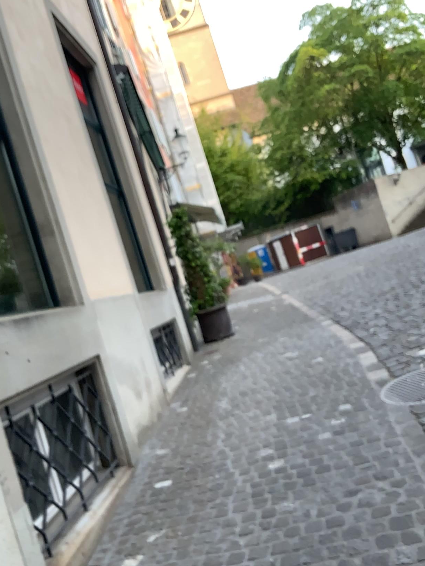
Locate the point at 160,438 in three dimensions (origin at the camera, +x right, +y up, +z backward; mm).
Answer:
(-414, -1241, -4527)

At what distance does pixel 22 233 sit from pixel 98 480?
1.90m

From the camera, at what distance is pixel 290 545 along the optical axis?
2548mm

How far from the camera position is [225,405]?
4870mm

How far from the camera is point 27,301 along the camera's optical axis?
14.0 ft

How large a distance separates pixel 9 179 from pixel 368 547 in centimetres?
344

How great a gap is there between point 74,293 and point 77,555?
1.78 m

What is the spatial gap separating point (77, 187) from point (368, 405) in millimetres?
2940

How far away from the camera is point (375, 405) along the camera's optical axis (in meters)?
3.92

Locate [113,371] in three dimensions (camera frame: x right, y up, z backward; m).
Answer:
(-0.78, -0.70, -4.46)

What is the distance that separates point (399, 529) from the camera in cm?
241

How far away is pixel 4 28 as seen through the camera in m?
4.28

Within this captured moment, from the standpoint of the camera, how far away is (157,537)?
301 centimetres

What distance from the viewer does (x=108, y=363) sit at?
430 centimetres

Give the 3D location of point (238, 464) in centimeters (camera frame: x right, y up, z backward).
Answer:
(16, -115, -359)

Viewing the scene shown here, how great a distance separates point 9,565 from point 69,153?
345cm

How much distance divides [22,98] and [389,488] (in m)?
3.57

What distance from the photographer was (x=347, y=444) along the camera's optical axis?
3.40 meters
